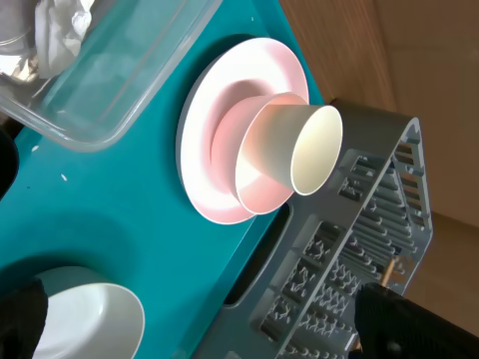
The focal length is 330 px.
The side offset from the fingertips to the crumpled white napkin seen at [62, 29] works out to 2.9 inches left.
Per the wrist feed, pointing the jaws at the crumpled white napkin needs a move up.
The camera is separated from the crumpled white napkin by 6.7 inches.
